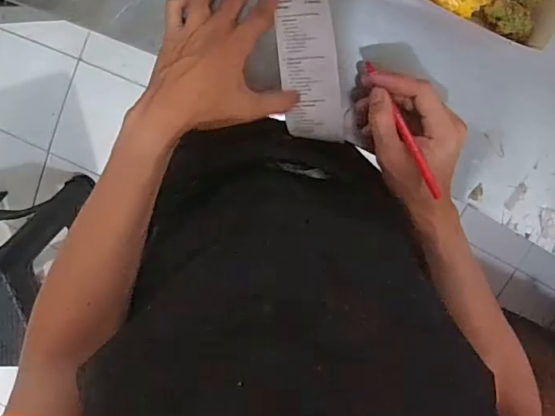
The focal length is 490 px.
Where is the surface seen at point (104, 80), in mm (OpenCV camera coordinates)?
(-475, -358, 1269)

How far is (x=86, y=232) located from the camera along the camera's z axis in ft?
1.178

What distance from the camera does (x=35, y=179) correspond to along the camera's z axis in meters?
1.375

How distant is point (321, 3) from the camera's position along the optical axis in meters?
0.427

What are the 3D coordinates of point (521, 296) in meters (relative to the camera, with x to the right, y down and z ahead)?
(0.844, 0.298, 1.510)

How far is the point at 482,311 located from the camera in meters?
0.404

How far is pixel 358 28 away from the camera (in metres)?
0.451

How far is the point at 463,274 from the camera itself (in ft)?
1.354

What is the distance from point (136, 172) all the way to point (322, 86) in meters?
0.200

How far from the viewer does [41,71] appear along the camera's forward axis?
49.40 inches

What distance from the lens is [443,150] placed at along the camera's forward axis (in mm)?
400

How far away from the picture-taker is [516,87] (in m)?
0.469

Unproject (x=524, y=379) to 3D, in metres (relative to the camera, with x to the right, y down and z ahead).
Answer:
(0.228, 0.152, 0.383)
